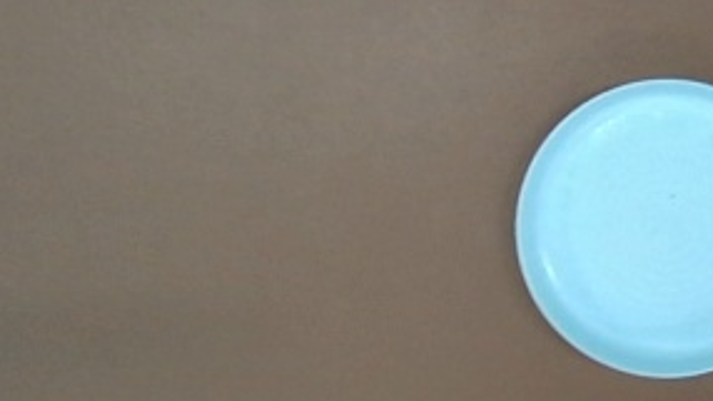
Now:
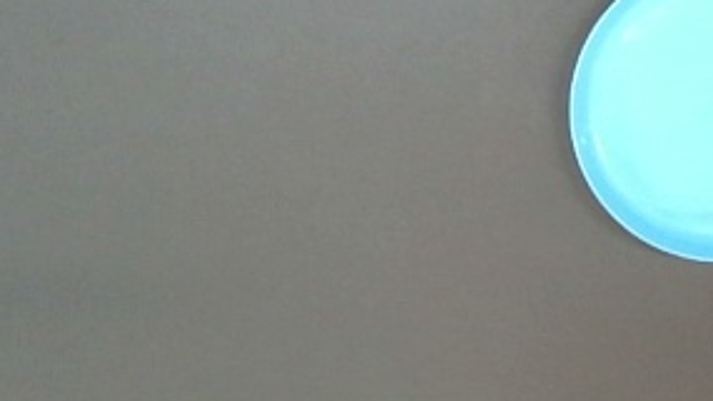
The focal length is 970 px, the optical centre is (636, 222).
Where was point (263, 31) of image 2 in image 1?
[215, 153]
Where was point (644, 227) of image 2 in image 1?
[591, 343]
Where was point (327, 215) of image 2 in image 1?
[279, 333]
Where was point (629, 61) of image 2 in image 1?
[574, 180]
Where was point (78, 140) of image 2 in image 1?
[33, 262]
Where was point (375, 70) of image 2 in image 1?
[325, 191]
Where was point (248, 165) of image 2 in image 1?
[200, 285]
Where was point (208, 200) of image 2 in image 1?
[160, 319]
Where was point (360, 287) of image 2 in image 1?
out of view
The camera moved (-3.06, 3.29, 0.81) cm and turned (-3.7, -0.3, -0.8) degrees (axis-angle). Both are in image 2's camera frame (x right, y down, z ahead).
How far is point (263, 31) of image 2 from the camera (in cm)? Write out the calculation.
In image 1: (215, 153)
Lens distortion: small
With the camera's turn undone = (215, 153) rotated by (3.7, 0.3, 0.8) degrees = (220, 84)
Shift in y = 84 - 31 = 53 px
Pixels from centre = 84 - 222 = -138 px
Depth = (focal length * move down - pixels from centre * move ahead) / shift = (970 * 3.29 - (-138) * 0.81) / 53 = (3191.3 - (-111.78)) / 53 = 3303.08 / 53 = 62.3 cm
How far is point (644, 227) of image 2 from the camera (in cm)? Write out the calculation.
In image 1: (591, 343)
Lens distortion: small
With the camera's turn undone = (591, 343) rotated by (3.7, 0.3, 0.8) degrees = (595, 279)
Shift in y = 279 - 227 = 52 px
Pixels from centre = 279 - 222 = 57 px
Depth = (focal length * move down - pixels from centre * move ahead) / shift = (970 * 3.29 - 57 * 0.81) / 52 = (3191.3 - 46.17) / 52 = 3145.13 / 52 = 60.5 cm
